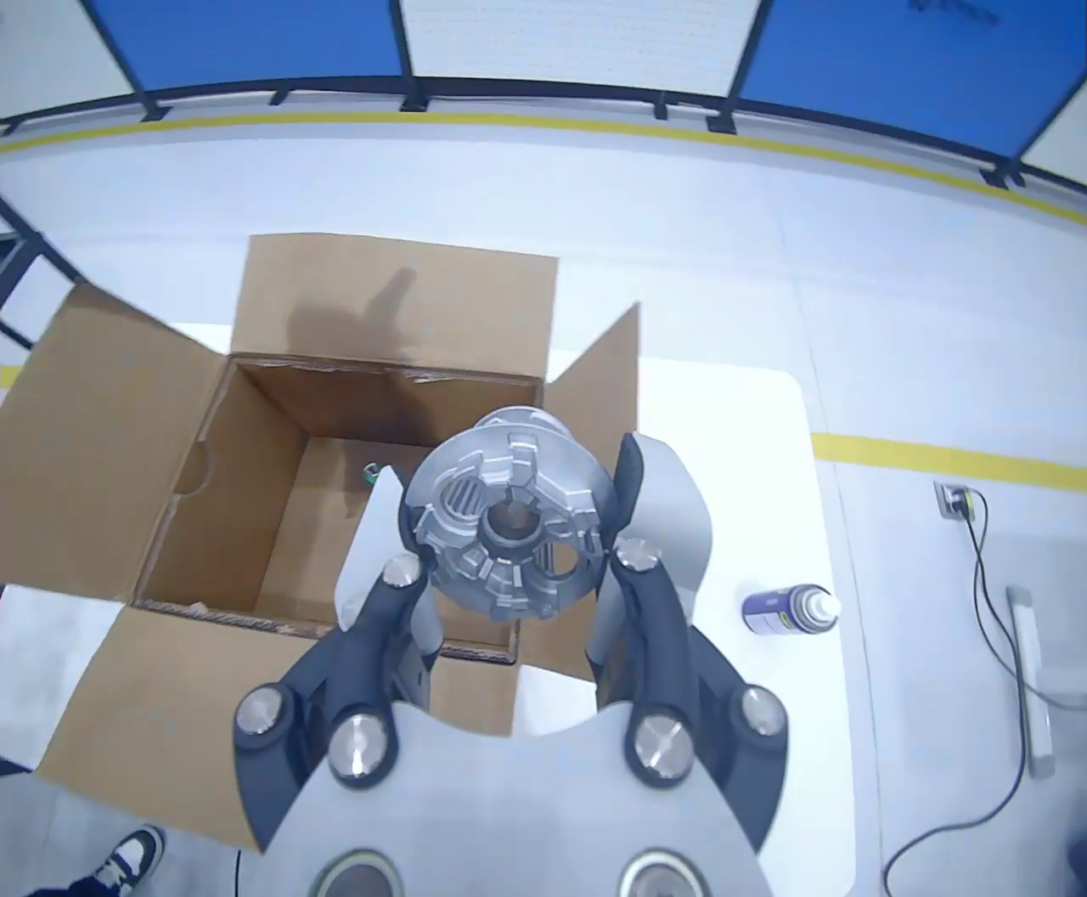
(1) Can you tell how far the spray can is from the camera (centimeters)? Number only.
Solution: 38.5
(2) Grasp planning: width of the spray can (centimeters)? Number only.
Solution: 4.4
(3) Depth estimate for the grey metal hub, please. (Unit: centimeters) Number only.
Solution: 11.1
